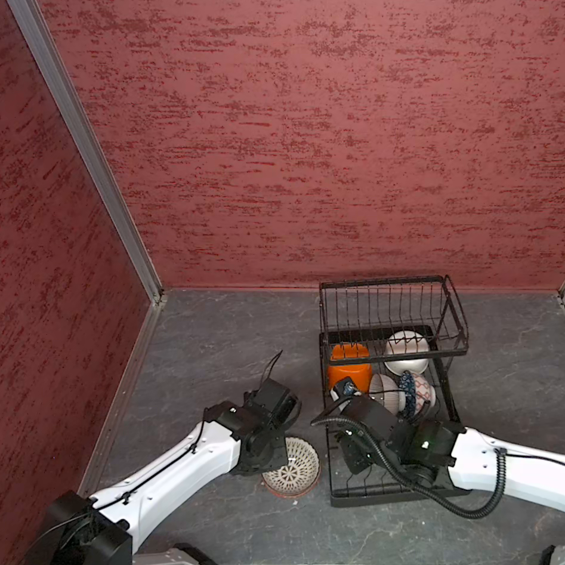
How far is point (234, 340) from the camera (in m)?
1.12
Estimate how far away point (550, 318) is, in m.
1.19
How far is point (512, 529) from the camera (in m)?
0.83
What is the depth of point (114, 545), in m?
0.41
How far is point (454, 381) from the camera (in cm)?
105.4
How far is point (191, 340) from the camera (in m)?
1.13
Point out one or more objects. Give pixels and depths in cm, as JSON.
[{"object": "white bowl", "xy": [417, 366], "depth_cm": 100.7}]
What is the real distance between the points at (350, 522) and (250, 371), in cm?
42.9
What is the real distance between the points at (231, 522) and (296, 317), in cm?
54.2
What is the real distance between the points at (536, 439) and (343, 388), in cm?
53.1
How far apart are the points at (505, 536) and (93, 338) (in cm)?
97.1
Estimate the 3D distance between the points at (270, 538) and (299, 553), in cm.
6.3
